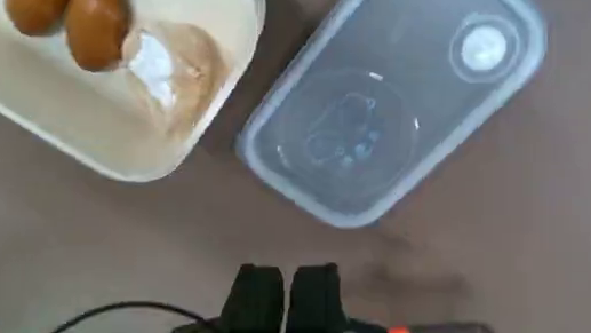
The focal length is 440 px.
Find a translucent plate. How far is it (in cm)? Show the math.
Location: (394, 74)
Edge pixels: (321, 24), (461, 143)
Size in the image = √((461 - 321)² + (143 - 24)²) = 184 px
Real size ≈ 11.8 cm
Distance from the camera = focal length × real size / size in the image = 440 × 11.8 / 184 = 28.2 cm
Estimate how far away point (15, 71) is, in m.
0.22
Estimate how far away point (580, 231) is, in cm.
31.2
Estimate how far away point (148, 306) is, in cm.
38.7
